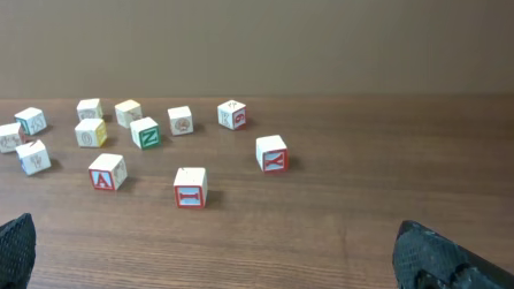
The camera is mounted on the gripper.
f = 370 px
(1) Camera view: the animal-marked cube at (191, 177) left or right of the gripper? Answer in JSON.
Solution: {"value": "left"}
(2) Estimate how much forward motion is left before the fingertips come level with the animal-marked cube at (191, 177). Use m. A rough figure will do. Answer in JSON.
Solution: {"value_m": 0.25}
